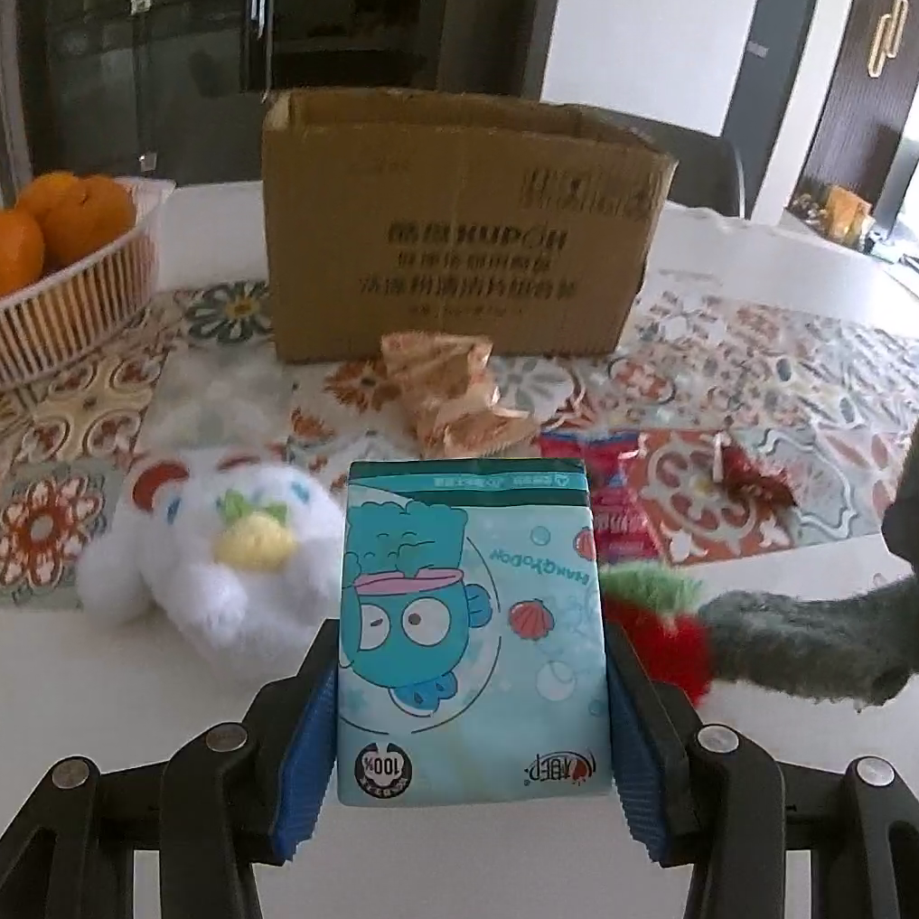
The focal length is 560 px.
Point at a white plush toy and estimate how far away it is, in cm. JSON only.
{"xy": [216, 567], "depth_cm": 16.0}
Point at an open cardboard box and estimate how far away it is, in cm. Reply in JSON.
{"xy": [460, 241], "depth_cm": 28.5}
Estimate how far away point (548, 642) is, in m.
0.100
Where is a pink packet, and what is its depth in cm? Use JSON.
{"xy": [614, 494], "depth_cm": 25.4}
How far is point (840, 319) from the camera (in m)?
0.526
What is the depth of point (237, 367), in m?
0.325
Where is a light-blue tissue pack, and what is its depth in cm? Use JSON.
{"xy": [469, 630], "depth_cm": 10.0}
